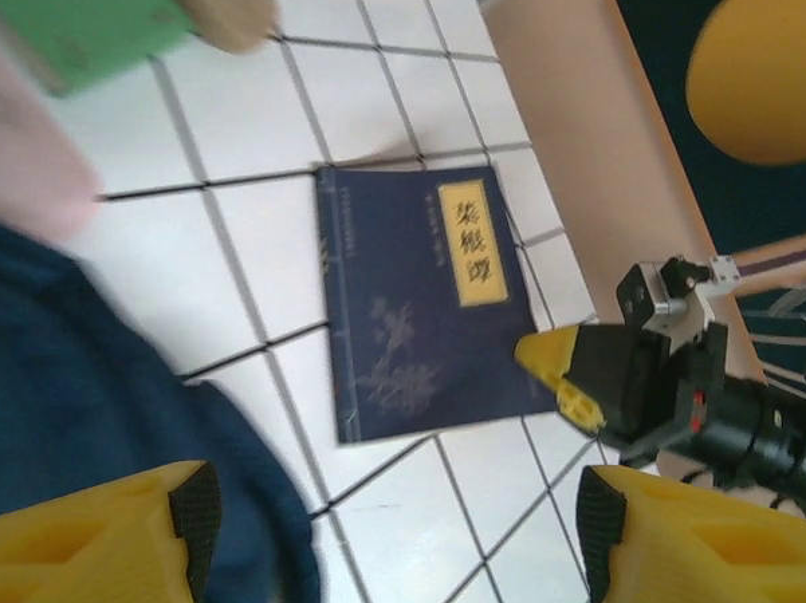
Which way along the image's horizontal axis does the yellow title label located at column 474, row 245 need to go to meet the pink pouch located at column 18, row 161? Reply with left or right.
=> left
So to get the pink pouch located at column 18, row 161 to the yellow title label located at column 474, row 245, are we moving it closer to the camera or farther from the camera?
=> farther
